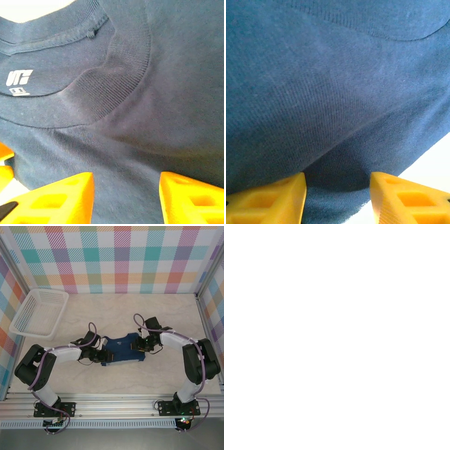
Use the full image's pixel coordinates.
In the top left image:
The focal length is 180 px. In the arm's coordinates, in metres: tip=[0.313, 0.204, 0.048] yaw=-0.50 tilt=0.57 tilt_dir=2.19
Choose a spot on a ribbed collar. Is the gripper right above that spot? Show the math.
Ribbed collar: pixel (111, 79)
Spot straight below the gripper: (144, 163)
Error right in the picture ≈ -0.023 m
Error up in the picture ≈ 0.050 m
Picture right, in the arm's axes = (cos(yaw), sin(yaw)) = (cos(-0.50), sin(-0.50)) = (0.878, -0.479)
Picture up, in the arm's axes = (-sin(yaw), cos(yaw)) = (0.479, 0.878)
Move = error right × picture right + error up × picture up = -0.023 × (0.878, -0.479) + 0.050 × (0.479, 0.878) = (0.004, 0.055) m
Goal = tip + move = (0.313, 0.204) + (0.004, 0.055) = (0.317, 0.259) m
Length of the move = √(0.004² + 0.055²) = 0.055 m
Lined up (within 0.02 m)? 0.055 ≥ 0.02, so no
